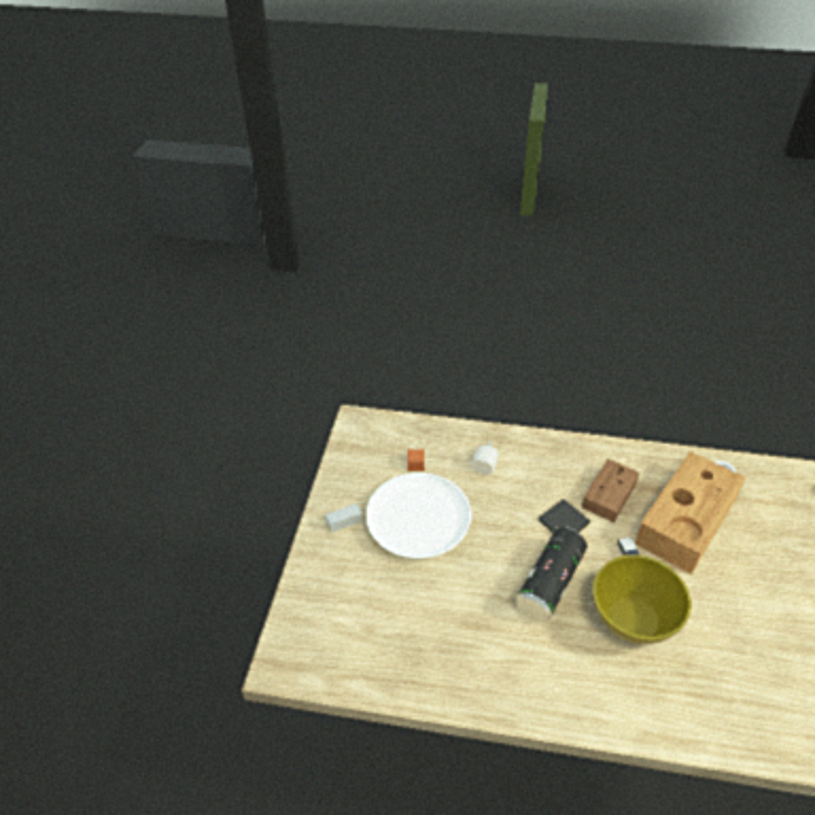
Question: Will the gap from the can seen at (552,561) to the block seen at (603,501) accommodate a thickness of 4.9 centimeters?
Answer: yep

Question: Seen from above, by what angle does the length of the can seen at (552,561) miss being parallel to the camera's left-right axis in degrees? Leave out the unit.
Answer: 59

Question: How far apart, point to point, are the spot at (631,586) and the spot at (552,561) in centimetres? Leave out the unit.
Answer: 11.9

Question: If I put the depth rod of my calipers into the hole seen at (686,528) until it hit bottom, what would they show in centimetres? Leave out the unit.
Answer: 1.3

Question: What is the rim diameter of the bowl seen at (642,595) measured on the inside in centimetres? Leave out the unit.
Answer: 11.9

